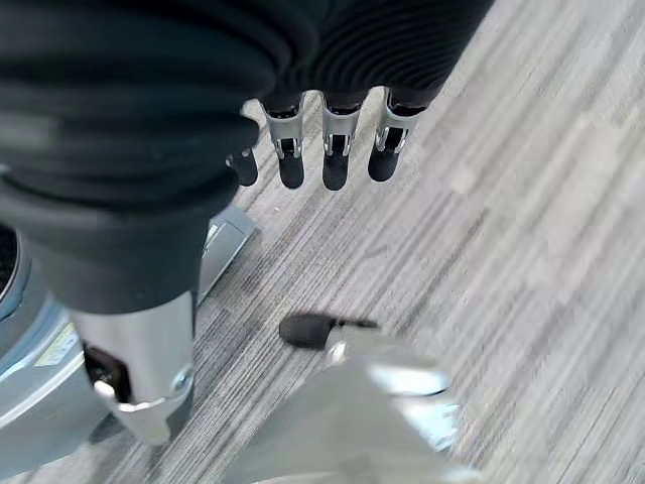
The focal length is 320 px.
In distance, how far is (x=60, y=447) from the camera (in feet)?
1.659

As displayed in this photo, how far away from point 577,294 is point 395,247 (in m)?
0.333

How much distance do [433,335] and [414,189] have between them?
27.6cm

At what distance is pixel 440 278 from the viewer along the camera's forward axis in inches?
22.98

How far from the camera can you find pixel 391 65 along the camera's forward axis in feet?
0.272

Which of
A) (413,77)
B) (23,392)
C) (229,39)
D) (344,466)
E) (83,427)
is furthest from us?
(83,427)

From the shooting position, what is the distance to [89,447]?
0.600 m

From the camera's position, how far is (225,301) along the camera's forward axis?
0.616 meters

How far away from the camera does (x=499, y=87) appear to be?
0.636 metres

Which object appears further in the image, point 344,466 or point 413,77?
point 344,466

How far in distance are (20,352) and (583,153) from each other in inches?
35.69

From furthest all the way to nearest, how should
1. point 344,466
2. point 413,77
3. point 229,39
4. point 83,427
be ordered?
point 83,427
point 344,466
point 413,77
point 229,39

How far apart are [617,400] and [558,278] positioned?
23.0cm

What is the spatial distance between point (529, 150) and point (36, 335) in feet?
2.657

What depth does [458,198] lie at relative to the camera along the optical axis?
60.5 cm

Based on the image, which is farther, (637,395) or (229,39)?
(637,395)

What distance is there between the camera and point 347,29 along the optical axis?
0.069m

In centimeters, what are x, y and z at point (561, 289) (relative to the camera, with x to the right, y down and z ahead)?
(46.0, 5.9, 57.5)

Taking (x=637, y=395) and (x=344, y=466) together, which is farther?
(x=637, y=395)

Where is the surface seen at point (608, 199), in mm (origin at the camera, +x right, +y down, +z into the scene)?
(555, -107, 582)

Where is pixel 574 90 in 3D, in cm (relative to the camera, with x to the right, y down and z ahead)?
(52.3, -32.5, 61.6)

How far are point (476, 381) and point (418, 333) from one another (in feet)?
0.426

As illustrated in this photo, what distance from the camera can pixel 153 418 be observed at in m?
0.080
